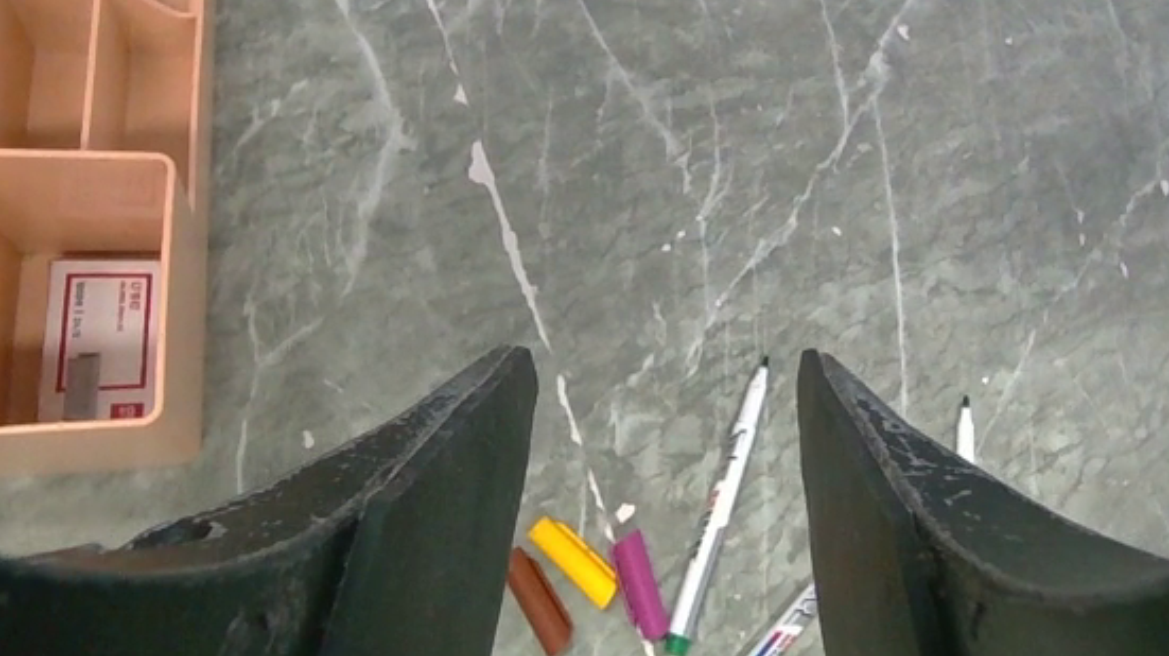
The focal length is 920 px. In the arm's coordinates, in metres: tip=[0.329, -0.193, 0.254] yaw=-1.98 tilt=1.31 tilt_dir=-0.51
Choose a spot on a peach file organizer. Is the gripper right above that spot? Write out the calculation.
Peach file organizer: pixel (51, 173)
Where the gripper would land: (469, 524)
Offset right in the picture ≈ -0.146 m
Offset up in the picture ≈ 0.088 m
Picture right, in the arm's axes = (cos(yaw), sin(yaw)) = (cos(-1.98), sin(-1.98)) = (-0.398, -0.917)
Picture up, in the arm's axes = (-sin(yaw), cos(yaw)) = (0.917, -0.398)
Move = offset right · picture right + offset up · picture up = -0.146 · (-0.398, -0.917) + 0.088 · (0.917, -0.398) = (0.139, 0.099) m
New position = tip + move = (0.329, -0.193) + (0.139, 0.099) = (0.468, -0.094) m
Distance to move = √(0.139² + 0.099²) = 0.171 m
Lined up (within 0.02 m)? 0.171 ≥ 0.02, so no
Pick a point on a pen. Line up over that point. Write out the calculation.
Pen: pixel (720, 504)
Where the gripper would land: (469, 524)
Offset right in the picture ≈ 0.103 m
Offset up in the picture ≈ 0.013 m
Picture right, in the arm's axes = (cos(yaw), sin(yaw)) = (cos(-1.98), sin(-1.98)) = (-0.398, -0.917)
Picture up, in the arm's axes = (-sin(yaw), cos(yaw)) = (0.917, -0.398)
Move = offset right · picture right + offset up · picture up = 0.103 · (-0.398, -0.917) + 0.013 · (0.917, -0.398) = (-0.029, -0.100) m
New position = tip + move = (0.329, -0.193) + (-0.029, -0.100) = (0.300, -0.293) m
Distance to move = √((-0.029)² + (-0.100)²) = 0.104 m
Lined up already (within 0.02 m)? 0.104 ≥ 0.02, so no
